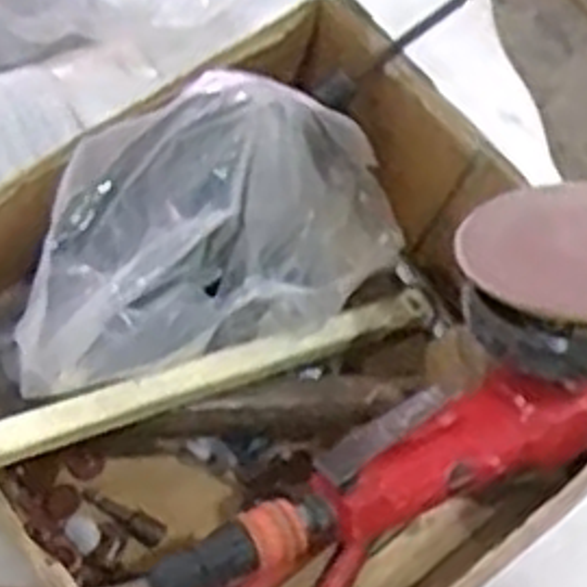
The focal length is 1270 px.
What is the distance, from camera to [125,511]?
0.689m

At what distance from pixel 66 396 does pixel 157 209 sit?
0.347 feet

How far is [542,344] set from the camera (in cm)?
62.9

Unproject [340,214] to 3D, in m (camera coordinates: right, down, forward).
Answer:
(0.025, -0.043, 0.698)

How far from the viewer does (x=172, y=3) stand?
770 mm

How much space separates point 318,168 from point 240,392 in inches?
4.94

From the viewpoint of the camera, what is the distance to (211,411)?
654mm

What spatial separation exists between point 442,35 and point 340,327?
0.215 metres

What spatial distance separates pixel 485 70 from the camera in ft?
2.743

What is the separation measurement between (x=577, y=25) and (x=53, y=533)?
1.309 m

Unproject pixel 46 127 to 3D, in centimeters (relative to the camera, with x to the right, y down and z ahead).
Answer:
(-15.1, -10.2, 76.6)

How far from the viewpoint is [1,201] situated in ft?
2.084

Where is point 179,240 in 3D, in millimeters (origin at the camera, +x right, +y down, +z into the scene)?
(-55, -26, 612)

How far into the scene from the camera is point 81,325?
58.9 cm

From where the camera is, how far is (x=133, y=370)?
616 mm

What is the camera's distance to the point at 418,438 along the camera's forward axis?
617mm
